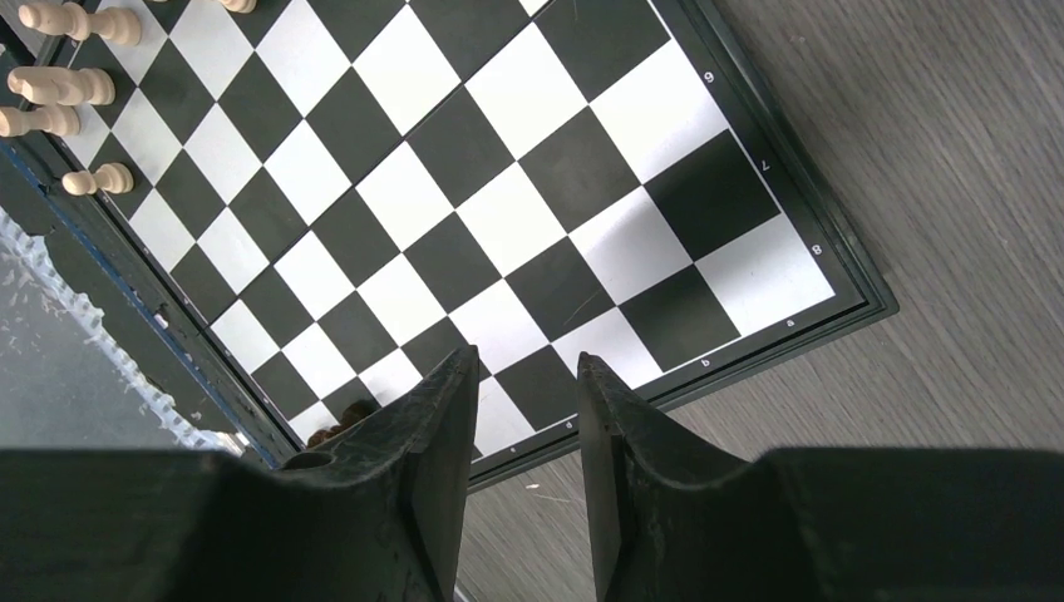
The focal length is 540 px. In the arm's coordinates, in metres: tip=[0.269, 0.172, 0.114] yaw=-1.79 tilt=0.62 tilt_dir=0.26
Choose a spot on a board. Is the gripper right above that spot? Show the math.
Board: at (441, 174)
Going straight down, the gripper lands at: (590, 280)
Error right in the image ≈ -0.065 m
Error up in the image ≈ 0.040 m
Image right, in the arm's axes = (cos(yaw), sin(yaw)) = (cos(-1.79), sin(-1.79)) = (-0.217, -0.976)
Image up, in the arm's axes = (-sin(yaw), cos(yaw)) = (0.976, -0.217)
Move = error right * image right + error up * image up = -0.065 * (-0.217, -0.976) + 0.040 * (0.976, -0.217) = (0.053, 0.055) m
Target = tip + move = (0.269, 0.172) + (0.053, 0.055) = (0.322, 0.227) m
Distance to move = sqrt(0.053^2 + 0.055^2) = 0.076 m
Lined up (within 0.02 m)? 0.076 >= 0.02, so no
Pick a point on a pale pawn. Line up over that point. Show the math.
Pale pawn: at (112, 178)
Going straight down, the gripper lands at: (590, 280)
Error right in the image ≈ -0.255 m
Error up in the image ≈ 0.031 m
Image right, in the arm's axes = (cos(yaw), sin(yaw)) = (cos(-1.79), sin(-1.79)) = (-0.217, -0.976)
Image up, in the arm's axes = (-sin(yaw), cos(yaw)) = (0.976, -0.217)
Move = error right * image right + error up * image up = -0.255 * (-0.217, -0.976) + 0.031 * (0.976, -0.217) = (0.086, 0.242) m
Target = tip + move = (0.269, 0.172) + (0.086, 0.242) = (0.355, 0.414) m
Distance to move = sqrt(0.086^2 + 0.242^2) = 0.257 m
Lined up before the move (within 0.02 m)? 0.257 >= 0.02, so no
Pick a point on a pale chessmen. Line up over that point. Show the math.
Pale chessmen: at (123, 31)
Going straight down, the gripper lands at: (590, 280)
Error right in the image ≈ -0.224 m
Error up in the image ≈ 0.100 m
Image right, in the arm's axes = (cos(yaw), sin(yaw)) = (cos(-1.79), sin(-1.79)) = (-0.217, -0.976)
Image up, in the arm's axes = (-sin(yaw), cos(yaw)) = (0.976, -0.217)
Move = error right * image right + error up * image up = -0.224 * (-0.217, -0.976) + 0.100 * (0.976, -0.217) = (0.146, 0.197) m
Target = tip + move = (0.269, 0.172) + (0.146, 0.197) = (0.415, 0.369) m
Distance to move = sqrt(0.146^2 + 0.197^2) = 0.245 m
Lined up before the move (within 0.02 m)? 0.245 >= 0.02, so no
